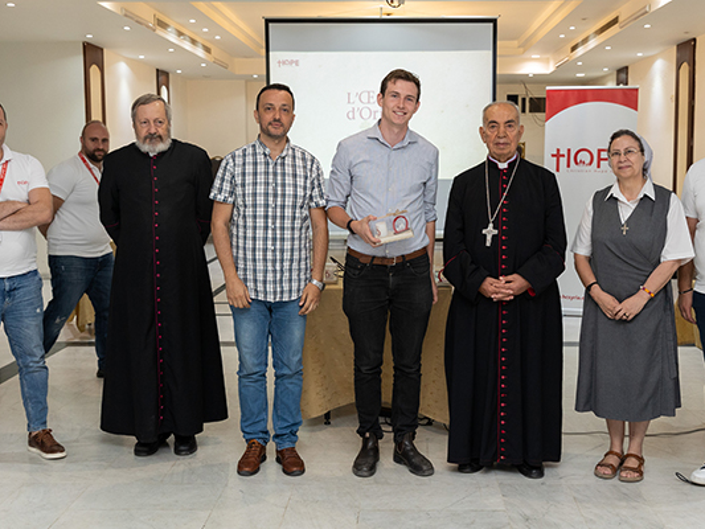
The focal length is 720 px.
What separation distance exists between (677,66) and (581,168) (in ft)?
20.7

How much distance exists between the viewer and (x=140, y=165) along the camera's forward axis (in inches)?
135

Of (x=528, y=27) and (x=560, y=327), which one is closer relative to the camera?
(x=560, y=327)

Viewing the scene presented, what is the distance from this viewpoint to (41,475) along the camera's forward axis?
3.43 metres

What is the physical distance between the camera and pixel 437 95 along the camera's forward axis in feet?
23.0

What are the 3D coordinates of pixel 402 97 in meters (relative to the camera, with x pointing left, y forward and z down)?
(-0.22, 3.16, -0.74)

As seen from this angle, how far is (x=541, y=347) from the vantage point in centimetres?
321

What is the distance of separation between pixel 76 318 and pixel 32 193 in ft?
12.2

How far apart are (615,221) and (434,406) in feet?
4.71

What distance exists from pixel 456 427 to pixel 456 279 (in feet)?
2.25

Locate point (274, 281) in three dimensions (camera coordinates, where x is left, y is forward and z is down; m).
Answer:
(0.35, 3.25, 0.07)

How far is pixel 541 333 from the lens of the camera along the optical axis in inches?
126

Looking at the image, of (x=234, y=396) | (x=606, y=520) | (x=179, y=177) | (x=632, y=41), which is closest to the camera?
(x=606, y=520)

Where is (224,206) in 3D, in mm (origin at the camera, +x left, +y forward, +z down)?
(578, 3260, -260)

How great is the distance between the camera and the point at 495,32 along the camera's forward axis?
6930mm

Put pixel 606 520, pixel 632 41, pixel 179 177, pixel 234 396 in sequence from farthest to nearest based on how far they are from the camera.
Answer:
pixel 632 41, pixel 234 396, pixel 179 177, pixel 606 520

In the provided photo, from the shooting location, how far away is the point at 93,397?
15.5 feet

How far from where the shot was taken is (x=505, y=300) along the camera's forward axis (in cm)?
318

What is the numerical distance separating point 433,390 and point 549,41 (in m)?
10.9

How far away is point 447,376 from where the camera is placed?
11.0 ft

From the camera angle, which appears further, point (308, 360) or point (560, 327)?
point (308, 360)

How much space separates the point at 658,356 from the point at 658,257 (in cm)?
45

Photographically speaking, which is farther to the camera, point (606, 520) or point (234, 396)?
point (234, 396)
